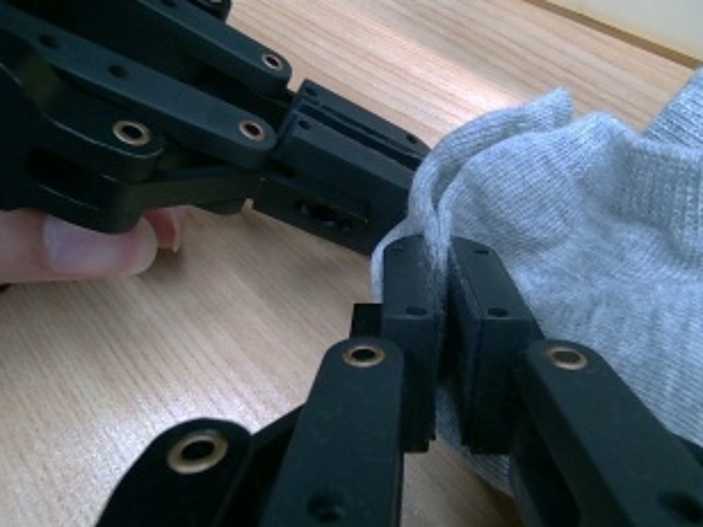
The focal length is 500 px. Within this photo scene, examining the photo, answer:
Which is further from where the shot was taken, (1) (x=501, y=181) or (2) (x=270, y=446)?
(1) (x=501, y=181)

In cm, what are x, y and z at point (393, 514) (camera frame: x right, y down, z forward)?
(0.4, 2.3, 4.6)

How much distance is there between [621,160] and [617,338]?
0.098 feet

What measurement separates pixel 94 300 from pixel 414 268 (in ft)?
0.320

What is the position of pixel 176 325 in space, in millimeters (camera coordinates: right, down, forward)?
(-44, 16, 131)

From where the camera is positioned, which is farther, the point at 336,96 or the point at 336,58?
the point at 336,58

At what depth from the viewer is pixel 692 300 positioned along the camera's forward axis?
0.068 m

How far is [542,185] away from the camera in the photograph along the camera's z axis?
0.086m

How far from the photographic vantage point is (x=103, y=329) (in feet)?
0.441

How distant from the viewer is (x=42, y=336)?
137 mm

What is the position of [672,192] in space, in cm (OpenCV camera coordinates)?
(4.9, -1.1, 7.2)

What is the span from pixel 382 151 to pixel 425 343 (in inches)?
2.34

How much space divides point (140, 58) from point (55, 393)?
82 millimetres

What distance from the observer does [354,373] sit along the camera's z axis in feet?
0.211

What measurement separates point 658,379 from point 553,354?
0.017 m

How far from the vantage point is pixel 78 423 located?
12.2 centimetres

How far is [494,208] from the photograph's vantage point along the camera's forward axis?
89 mm

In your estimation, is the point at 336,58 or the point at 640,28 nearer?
the point at 640,28

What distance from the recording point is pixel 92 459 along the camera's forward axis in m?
0.116

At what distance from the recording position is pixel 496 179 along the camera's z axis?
88 millimetres

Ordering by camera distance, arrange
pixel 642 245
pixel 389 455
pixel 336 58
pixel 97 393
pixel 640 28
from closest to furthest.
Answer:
pixel 389 455, pixel 642 245, pixel 97 393, pixel 640 28, pixel 336 58

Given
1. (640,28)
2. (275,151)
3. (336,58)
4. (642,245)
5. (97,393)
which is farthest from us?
(336,58)

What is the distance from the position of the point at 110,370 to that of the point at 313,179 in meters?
0.071
